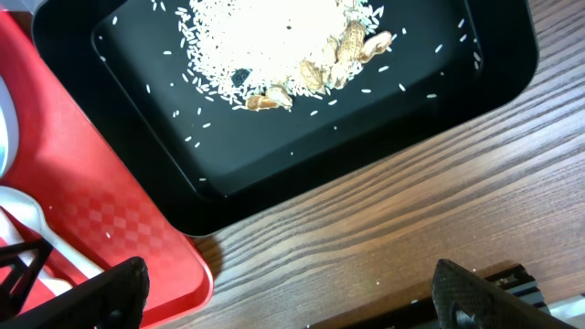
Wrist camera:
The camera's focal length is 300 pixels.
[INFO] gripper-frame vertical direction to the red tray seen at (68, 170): down
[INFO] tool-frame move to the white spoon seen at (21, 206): 25.4 cm left; 8.0 cm down; 16.2 cm forward
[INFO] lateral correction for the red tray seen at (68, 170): left
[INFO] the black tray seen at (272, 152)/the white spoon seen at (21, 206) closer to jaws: the black tray
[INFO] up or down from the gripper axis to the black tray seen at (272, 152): down
